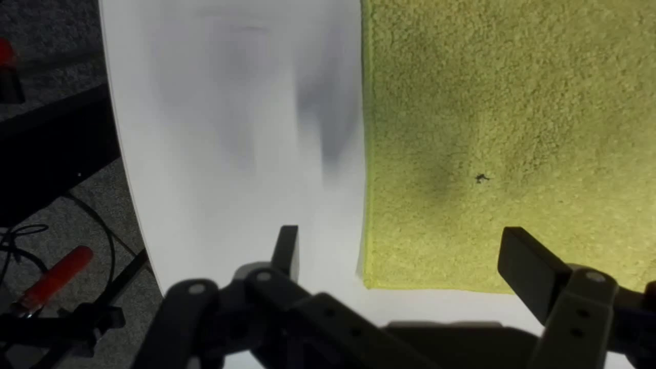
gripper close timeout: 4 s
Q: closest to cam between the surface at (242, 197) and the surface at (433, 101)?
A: The surface at (433, 101)
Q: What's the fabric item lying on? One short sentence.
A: The yellow-green cloth is lying on the white table.
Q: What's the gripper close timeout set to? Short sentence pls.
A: The gripper close timeout is 4 s.
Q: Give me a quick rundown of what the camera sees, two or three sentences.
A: A yellow-green cloth with a small dark mark on it lies on a white tabletop with a curved edge. Black gripper fingers come in from the bottom of the frame. Off the left side of the table there's grey carpet, with black cables and some red-and-black items.
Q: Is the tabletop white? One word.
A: Yes
